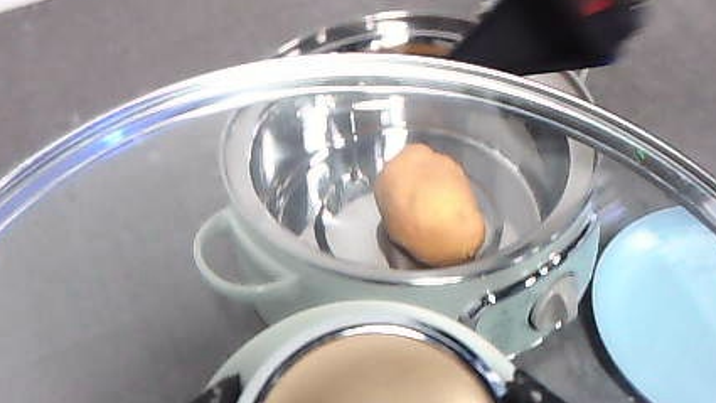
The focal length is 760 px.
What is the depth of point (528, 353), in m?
0.531
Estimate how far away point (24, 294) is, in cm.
57.5
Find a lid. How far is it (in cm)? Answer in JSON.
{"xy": [56, 322], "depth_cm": 55.8}
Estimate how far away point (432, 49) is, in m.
0.547
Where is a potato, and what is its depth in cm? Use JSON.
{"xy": [423, 193], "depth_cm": 48.3}
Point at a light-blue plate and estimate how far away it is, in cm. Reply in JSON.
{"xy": [693, 331], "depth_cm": 52.8}
